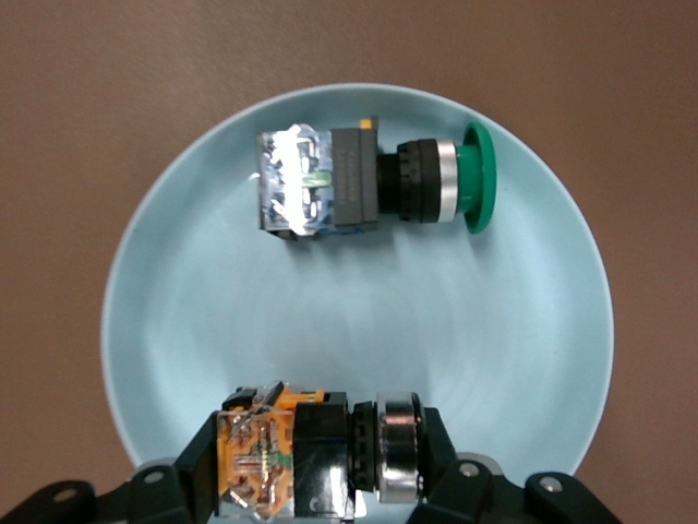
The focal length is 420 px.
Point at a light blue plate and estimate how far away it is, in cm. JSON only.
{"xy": [491, 322], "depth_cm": 16.8}
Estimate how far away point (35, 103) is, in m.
0.167
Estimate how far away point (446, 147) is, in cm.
14.0
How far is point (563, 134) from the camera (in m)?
0.168
